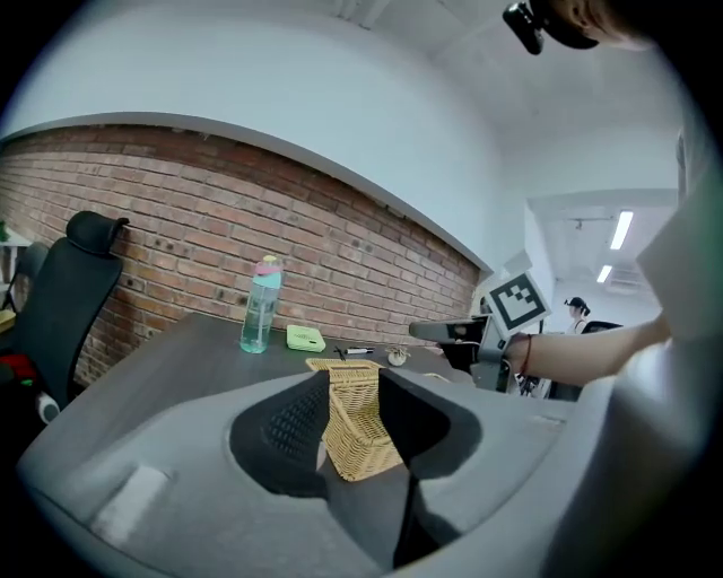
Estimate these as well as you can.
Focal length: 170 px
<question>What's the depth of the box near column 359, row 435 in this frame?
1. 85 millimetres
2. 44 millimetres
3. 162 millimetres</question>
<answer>3</answer>
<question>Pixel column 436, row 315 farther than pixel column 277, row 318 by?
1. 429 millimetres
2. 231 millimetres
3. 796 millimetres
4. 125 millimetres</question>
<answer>1</answer>
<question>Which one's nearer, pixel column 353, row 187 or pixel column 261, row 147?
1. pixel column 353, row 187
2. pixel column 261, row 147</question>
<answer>2</answer>
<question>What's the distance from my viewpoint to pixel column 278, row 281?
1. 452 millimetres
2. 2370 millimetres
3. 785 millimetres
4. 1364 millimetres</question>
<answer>1</answer>
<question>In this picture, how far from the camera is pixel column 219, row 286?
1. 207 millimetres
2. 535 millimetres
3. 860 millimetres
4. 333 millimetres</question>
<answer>2</answer>
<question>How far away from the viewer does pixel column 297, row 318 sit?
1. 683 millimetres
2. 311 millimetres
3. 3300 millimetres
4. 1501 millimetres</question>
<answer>1</answer>
